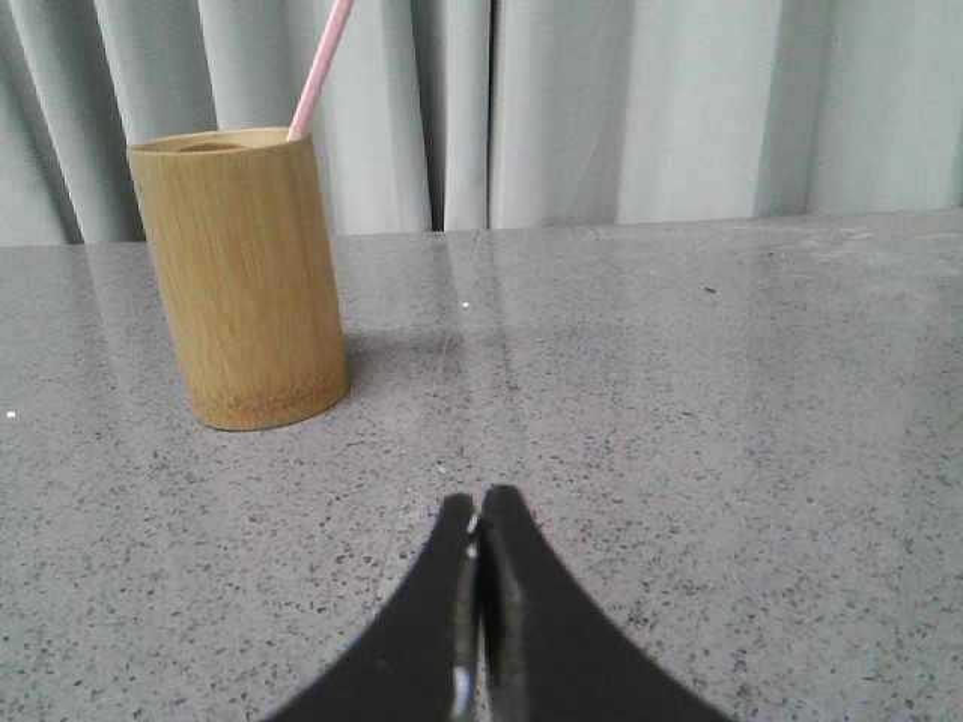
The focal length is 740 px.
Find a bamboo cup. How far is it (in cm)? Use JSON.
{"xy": [229, 199], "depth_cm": 30.4}
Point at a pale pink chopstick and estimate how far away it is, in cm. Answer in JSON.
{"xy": [309, 101], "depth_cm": 32.9}
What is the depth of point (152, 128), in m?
0.679
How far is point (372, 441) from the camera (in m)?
0.332
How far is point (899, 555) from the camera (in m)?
0.245
